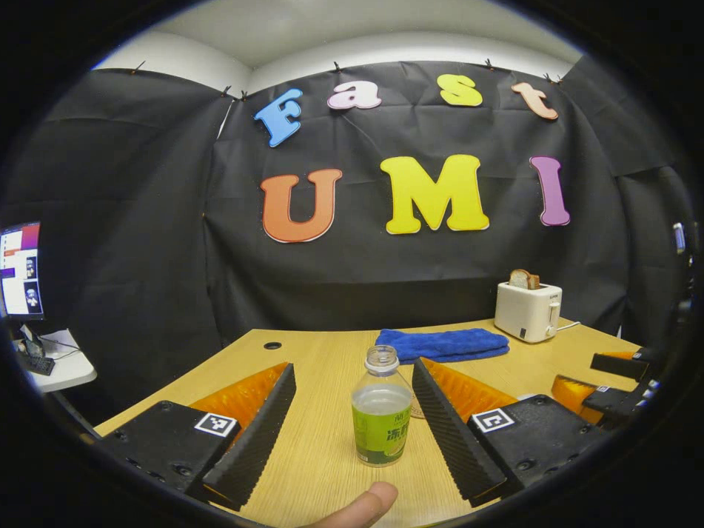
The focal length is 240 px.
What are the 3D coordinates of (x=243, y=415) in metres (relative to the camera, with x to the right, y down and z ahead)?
(-0.047, 0.074, 0.074)

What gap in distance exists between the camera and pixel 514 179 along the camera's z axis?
618 mm

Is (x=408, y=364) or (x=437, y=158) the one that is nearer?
(x=408, y=364)

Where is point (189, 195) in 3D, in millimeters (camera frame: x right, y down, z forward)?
(-601, -293, 691)

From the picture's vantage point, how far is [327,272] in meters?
0.72

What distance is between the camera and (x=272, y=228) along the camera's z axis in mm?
758

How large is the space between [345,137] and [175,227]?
701 millimetres

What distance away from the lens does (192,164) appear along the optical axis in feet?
2.26

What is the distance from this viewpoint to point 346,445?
23.3 centimetres

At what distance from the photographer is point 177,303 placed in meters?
0.63

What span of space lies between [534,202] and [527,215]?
2.77 inches

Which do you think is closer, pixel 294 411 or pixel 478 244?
pixel 294 411

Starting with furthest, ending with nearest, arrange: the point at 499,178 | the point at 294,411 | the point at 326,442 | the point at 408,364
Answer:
1. the point at 499,178
2. the point at 408,364
3. the point at 294,411
4. the point at 326,442

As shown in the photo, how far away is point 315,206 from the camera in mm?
744

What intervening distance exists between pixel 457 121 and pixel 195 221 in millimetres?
1029

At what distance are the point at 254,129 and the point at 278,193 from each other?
0.40m

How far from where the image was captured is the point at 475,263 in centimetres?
65.2

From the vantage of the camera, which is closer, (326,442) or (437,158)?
(326,442)

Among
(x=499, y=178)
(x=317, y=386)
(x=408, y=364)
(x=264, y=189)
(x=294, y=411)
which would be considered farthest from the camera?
(x=264, y=189)

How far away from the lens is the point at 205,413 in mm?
63

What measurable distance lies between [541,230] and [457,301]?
1.385 ft

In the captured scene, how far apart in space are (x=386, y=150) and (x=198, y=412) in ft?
2.69

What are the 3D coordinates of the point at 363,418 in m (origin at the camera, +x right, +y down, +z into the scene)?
(0.010, 0.150, 0.162)
